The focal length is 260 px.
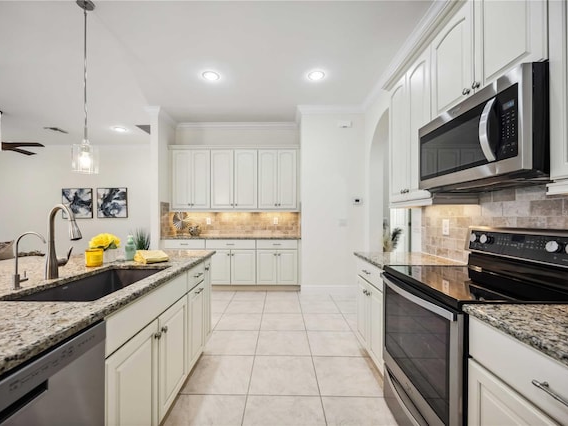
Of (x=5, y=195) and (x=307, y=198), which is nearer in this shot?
(x=307, y=198)

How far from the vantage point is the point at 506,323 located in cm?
86

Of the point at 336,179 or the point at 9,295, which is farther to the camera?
the point at 336,179

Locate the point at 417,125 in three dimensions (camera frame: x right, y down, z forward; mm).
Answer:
(970, -638, 1956)

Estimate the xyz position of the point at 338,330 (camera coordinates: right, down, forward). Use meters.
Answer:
(0.58, 1.26, 2.84)

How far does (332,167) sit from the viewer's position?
4.09m

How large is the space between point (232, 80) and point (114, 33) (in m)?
1.25

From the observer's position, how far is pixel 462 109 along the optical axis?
1.40 m

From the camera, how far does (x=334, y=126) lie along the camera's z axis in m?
4.11

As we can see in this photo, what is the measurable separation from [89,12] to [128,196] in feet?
15.4

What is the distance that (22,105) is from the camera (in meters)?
3.91

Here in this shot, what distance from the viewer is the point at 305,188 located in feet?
13.4

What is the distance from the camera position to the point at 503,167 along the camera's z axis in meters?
1.15

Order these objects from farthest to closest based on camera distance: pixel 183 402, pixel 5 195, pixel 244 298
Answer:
1. pixel 5 195
2. pixel 244 298
3. pixel 183 402

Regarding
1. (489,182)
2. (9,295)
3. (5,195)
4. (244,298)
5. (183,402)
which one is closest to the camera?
(9,295)

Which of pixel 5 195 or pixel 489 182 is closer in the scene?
pixel 489 182

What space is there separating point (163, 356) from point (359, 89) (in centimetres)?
362

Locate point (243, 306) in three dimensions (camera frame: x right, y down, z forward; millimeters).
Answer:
(-555, 1268, 3566)

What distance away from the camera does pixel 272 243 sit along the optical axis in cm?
430

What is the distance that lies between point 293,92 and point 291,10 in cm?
143

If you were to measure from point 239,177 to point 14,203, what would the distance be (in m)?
5.74

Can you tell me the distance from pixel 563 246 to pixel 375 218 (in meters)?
2.85

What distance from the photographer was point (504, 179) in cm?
123
